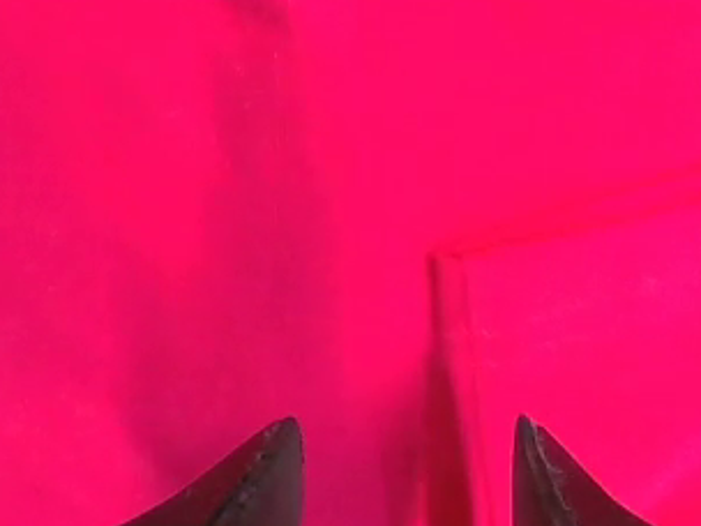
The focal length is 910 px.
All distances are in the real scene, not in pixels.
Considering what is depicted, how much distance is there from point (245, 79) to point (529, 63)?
50 mm

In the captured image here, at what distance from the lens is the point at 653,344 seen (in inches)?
7.37

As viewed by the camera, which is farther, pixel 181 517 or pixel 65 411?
pixel 65 411

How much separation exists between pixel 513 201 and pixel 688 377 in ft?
0.191

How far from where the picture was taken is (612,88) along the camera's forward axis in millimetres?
168

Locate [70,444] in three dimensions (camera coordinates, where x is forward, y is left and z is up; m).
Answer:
(0.176, 0.053, -0.035)

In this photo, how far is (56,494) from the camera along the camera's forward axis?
0.178m

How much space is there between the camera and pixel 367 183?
167mm

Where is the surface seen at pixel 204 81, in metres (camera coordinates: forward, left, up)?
(0.158, 0.024, 0.030)

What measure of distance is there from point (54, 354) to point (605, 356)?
0.109m

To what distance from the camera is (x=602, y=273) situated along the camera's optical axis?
0.180m

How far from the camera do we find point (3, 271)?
6.45 inches

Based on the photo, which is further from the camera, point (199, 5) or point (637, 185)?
point (637, 185)

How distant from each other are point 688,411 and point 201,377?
106 millimetres

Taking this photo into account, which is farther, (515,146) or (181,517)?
(515,146)

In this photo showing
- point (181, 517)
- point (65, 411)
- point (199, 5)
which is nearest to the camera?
point (181, 517)

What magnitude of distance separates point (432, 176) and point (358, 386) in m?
0.044

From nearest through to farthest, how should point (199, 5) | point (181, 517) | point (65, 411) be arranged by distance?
point (181, 517), point (199, 5), point (65, 411)

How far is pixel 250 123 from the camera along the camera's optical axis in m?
0.160

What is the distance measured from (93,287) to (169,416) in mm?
29

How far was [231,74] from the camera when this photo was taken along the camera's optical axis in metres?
0.157

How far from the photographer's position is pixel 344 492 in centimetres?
18.9

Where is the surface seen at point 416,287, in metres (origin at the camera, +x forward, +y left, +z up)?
(0.177, -0.013, -0.005)
